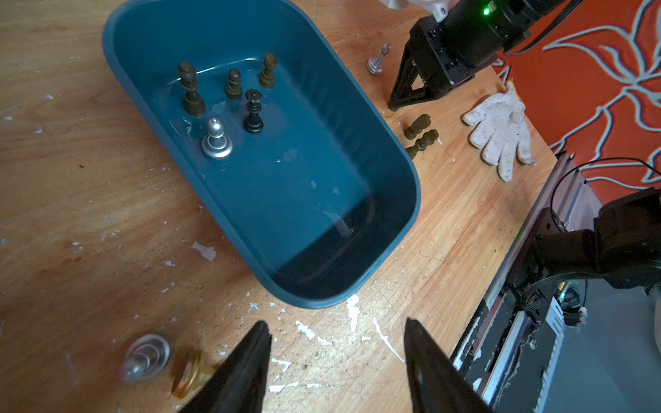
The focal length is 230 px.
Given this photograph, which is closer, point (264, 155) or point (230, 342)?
point (230, 342)

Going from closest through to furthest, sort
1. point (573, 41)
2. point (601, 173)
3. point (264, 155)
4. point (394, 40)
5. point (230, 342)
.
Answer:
point (230, 342)
point (264, 155)
point (394, 40)
point (573, 41)
point (601, 173)

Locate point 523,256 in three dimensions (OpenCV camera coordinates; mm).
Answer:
(280, 80, 343)

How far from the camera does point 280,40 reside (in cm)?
24.4

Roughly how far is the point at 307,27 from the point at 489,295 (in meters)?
0.363

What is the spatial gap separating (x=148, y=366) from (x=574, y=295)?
540mm

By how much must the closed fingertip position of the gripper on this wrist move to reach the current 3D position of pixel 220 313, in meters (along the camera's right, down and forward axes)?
(-0.089, 0.032, 0.085)

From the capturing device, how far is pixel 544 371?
0.967 feet

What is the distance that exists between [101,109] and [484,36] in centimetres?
33.5

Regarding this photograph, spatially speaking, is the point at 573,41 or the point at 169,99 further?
the point at 573,41

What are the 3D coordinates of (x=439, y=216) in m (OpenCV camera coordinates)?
(0.138, 0.021, 0.304)

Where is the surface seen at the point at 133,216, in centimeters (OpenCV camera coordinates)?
(-15.3, 1.2, 17.6)

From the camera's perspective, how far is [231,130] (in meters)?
0.224

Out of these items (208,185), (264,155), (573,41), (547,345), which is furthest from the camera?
(573,41)

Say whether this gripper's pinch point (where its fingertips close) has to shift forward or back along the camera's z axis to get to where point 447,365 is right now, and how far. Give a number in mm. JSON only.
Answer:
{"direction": "back", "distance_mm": 26}

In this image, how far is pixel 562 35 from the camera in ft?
1.493

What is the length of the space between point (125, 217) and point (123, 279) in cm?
4.2

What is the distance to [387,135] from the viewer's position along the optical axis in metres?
0.220

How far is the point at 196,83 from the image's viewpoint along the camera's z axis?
0.190 metres

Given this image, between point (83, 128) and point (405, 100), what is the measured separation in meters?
0.325

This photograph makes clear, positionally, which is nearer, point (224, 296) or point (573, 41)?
point (224, 296)

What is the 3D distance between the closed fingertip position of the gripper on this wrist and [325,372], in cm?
13.4

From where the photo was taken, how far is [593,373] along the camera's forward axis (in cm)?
33.3

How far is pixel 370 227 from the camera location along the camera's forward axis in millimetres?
242

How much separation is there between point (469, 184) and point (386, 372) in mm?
268

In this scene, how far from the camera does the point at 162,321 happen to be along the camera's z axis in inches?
6.50

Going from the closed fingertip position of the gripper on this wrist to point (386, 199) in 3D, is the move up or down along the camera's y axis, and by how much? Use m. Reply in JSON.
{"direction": "up", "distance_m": 0.051}
